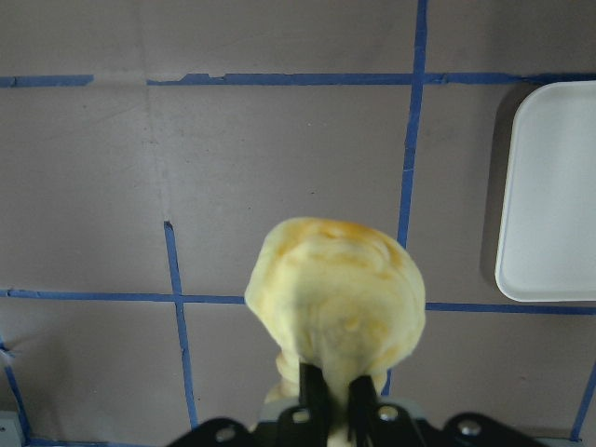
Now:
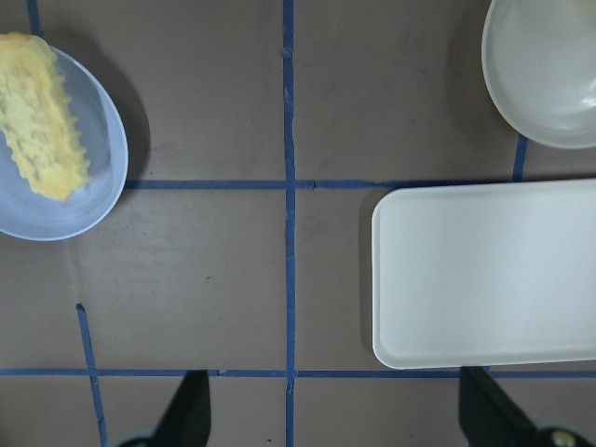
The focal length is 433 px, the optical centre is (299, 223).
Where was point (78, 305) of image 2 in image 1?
[166, 223]
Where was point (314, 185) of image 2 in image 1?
[446, 80]
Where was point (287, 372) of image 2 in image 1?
hidden
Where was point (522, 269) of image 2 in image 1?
out of view
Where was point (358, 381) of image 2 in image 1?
[471, 316]
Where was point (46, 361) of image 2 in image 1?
[128, 285]
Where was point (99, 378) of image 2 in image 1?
[184, 305]
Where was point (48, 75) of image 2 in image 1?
out of view
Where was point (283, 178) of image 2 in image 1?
[410, 71]
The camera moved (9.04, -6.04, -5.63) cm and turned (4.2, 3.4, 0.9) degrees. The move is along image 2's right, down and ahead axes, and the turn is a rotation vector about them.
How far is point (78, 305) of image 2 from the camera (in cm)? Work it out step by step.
Match in image 1: (166, 223)
Lens distortion: small
Corrected for the turn = (166, 223) rotated by (-4.2, -3.4, -0.9) degrees = (137, 257)
Disparity in x = 137 - 78 = 59 px
Pixels from centre = 137 - 299 = -162 px
Depth = (focal length * move right - pixels from centre * move ahead) / disparity = (433 * 9.04 - (-162) * (-5.63)) / 59 = (3914.32 - 912.06) / 59 = 3002.26 / 59 = 50.9 cm
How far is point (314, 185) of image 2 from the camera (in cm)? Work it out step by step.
Match in image 1: (446, 80)
Lens distortion: small
Corrected for the turn = (446, 80) rotated by (-4.2, -3.4, -0.9) degrees = (413, 115)
Disparity in x = 413 - 314 = 99 px
Pixels from centre = 413 - 299 = 114 px
Depth = (focal length * move right - pixels from centre * move ahead) / disparity = (433 * 9.04 - 114 * (-5.63)) / 99 = (3914.32 - (-641.82)) / 99 = 4556.14 / 99 = 46.0 cm
